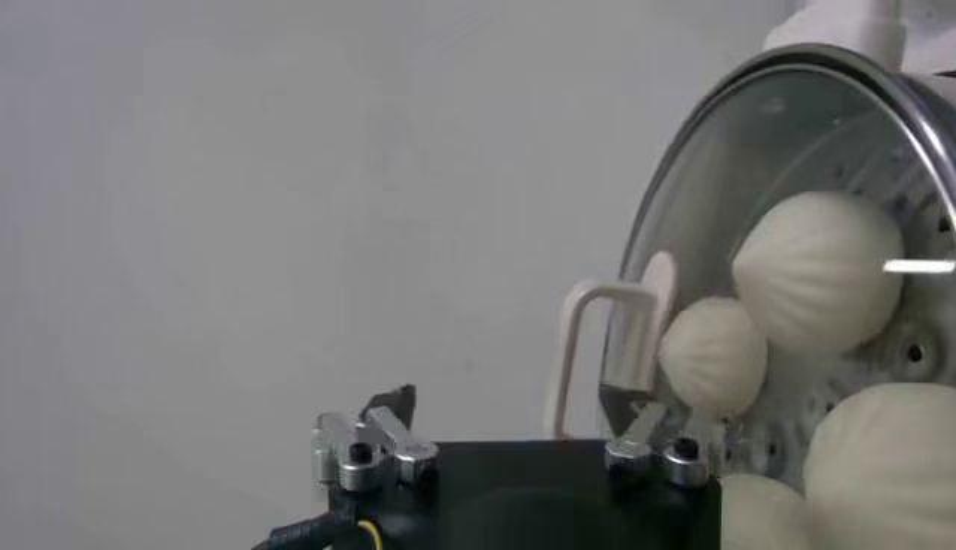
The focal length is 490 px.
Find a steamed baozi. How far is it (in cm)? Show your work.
Location: (817, 293)
Opposite edges: (784, 202), (863, 341)
Size in pixels = sqrt((863 - 784)**2 + (341 - 202)**2) = 160 px
Actual size ~ 7.0 cm
Distance = focal length * actual size / size in pixels = 490 * 7.0 / 160 = 21.4 cm
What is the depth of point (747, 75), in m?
0.215
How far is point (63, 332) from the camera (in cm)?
58.0
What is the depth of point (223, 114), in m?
0.581
